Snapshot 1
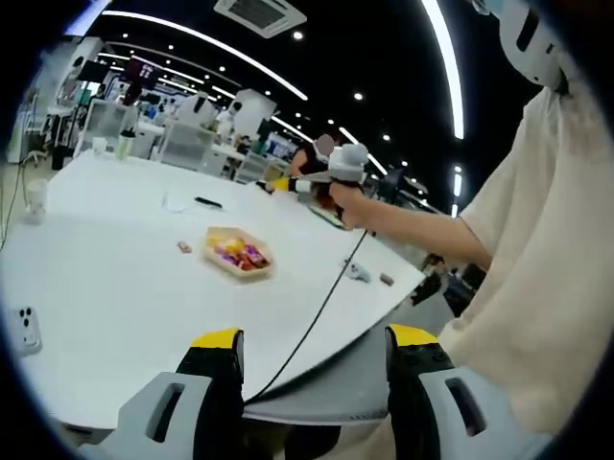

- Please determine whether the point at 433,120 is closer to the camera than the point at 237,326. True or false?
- False
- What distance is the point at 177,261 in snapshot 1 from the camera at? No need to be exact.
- 37 centimetres
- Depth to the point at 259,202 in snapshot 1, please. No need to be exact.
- 114 centimetres
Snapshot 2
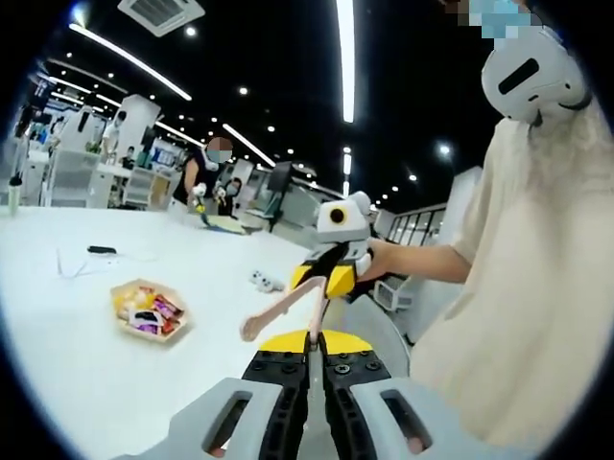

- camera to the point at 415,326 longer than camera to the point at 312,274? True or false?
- True
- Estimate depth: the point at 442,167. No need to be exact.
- 305 centimetres
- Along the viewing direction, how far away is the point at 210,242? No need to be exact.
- 103 centimetres
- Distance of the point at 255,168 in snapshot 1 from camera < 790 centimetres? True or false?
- True
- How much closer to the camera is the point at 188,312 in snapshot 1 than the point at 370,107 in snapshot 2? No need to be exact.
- 217 centimetres
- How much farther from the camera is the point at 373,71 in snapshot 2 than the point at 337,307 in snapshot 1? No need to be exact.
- 120 centimetres
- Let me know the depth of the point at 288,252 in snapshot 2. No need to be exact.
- 156 centimetres
